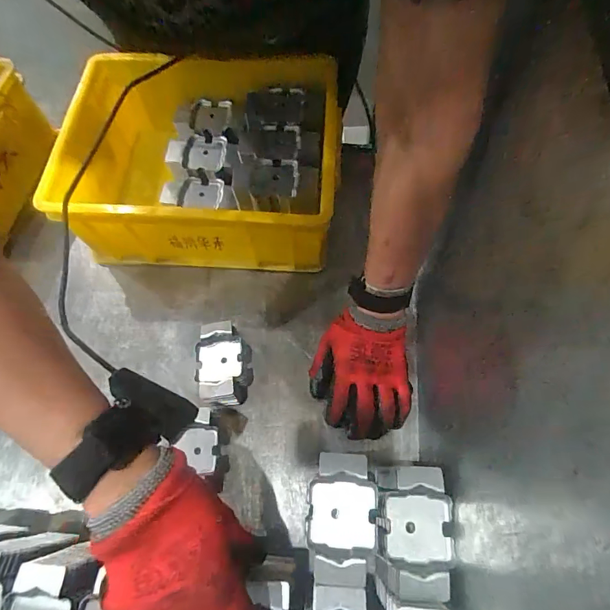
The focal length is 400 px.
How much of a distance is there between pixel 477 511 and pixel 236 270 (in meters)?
0.39

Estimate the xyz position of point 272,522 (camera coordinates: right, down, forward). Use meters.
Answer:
(-0.034, 0.230, 0.420)

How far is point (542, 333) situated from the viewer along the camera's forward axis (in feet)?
0.70

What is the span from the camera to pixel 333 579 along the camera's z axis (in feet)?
0.96

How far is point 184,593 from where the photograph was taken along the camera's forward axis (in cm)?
23.9

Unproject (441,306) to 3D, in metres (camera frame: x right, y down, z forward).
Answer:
(0.143, 0.002, 0.417)

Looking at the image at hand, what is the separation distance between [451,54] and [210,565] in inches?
13.85

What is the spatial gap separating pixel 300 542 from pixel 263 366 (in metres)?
0.19

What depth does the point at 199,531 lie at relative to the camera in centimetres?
25.6

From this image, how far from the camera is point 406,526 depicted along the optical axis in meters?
0.32

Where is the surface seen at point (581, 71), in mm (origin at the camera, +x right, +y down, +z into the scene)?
(132, -112, 191)

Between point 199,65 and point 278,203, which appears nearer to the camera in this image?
point 278,203

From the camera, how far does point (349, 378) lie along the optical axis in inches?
17.34

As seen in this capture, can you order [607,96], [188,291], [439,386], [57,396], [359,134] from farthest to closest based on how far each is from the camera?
[359,134] > [188,291] > [439,386] > [57,396] > [607,96]

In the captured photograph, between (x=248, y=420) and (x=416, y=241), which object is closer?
(x=416, y=241)

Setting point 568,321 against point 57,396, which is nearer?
point 568,321

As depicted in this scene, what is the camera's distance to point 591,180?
179 mm

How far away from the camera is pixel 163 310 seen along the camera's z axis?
1.722 feet

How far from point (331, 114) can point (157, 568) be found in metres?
0.47

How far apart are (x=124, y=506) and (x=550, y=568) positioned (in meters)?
0.24

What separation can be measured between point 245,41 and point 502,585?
639mm

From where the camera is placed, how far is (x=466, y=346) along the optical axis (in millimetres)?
329

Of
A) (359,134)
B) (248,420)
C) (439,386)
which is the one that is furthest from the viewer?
(359,134)
